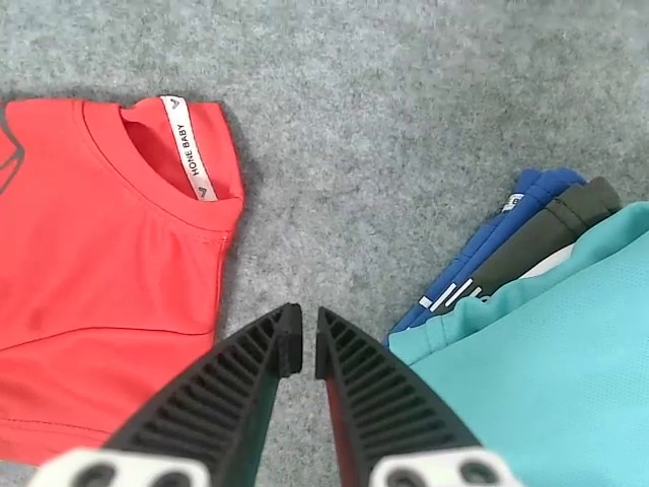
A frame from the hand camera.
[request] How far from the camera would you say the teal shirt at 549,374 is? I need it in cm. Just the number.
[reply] 18.6
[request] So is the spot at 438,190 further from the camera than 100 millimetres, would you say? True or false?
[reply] true
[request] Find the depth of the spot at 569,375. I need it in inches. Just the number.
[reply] 7.3
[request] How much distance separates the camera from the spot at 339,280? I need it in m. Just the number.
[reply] 0.255
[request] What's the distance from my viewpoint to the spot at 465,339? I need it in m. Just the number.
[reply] 0.198
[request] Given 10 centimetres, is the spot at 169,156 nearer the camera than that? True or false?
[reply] false
